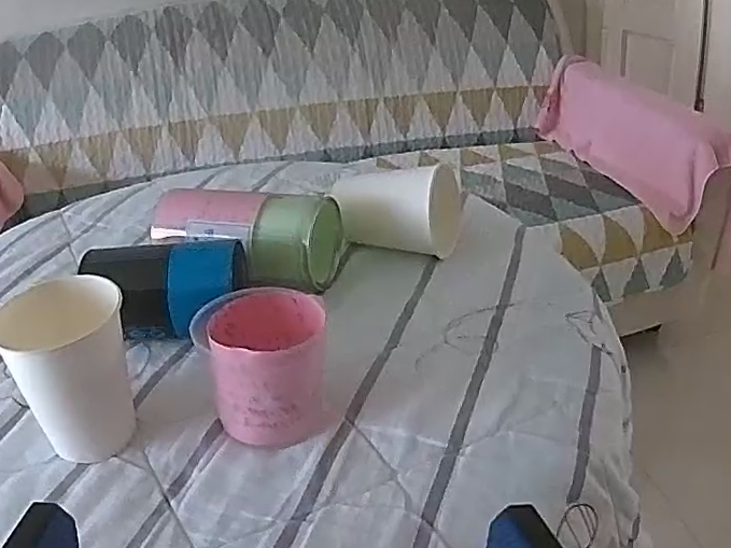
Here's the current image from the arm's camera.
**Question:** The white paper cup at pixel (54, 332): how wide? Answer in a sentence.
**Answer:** The span of the white paper cup at pixel (54, 332) from edge to edge is 5.8 cm.

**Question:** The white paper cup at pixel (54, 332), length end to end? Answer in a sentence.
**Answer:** Judging from the image, the white paper cup at pixel (54, 332) is about 10.1 cm long.

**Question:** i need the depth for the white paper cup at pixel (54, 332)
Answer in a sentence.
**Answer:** The camera sees the white paper cup at pixel (54, 332) at a depth of 32.9 cm.

